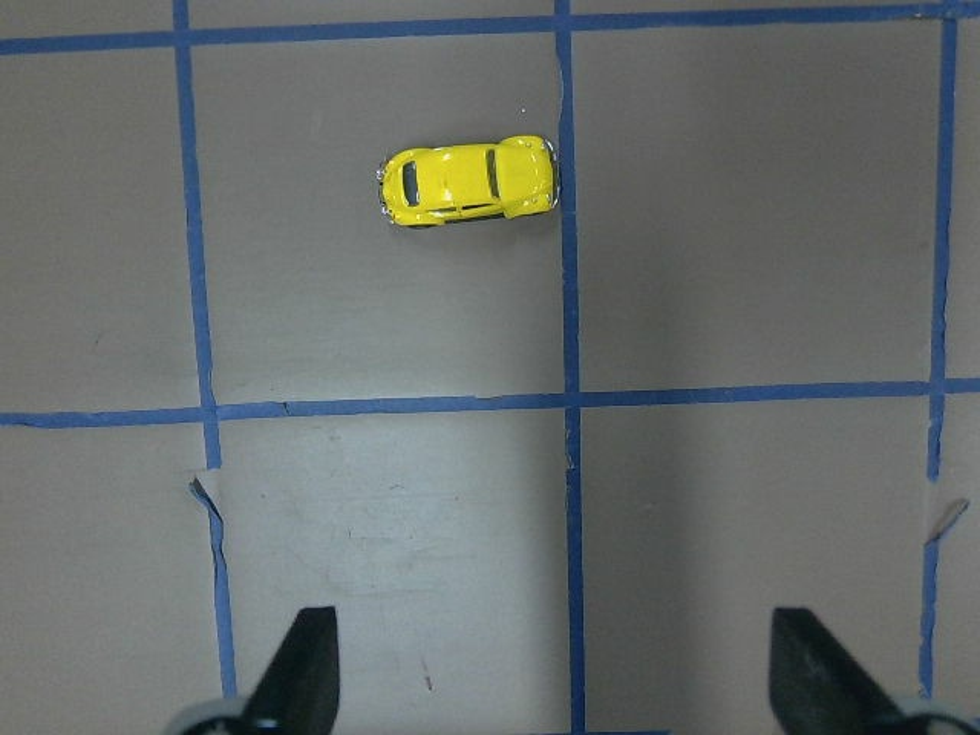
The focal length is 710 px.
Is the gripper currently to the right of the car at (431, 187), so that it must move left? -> Yes.
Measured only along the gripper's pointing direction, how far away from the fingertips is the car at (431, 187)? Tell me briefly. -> 277 mm forward.
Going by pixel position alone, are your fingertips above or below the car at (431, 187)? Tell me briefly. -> The fingertips appear below the car at (431, 187) in the shot.
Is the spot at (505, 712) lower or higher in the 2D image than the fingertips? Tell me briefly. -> In the 2D image, the spot at (505, 712) appears lower than the fingertips.
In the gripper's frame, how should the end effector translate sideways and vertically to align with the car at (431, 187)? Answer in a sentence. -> Move the gripper 52 mm left and 135 mm up.
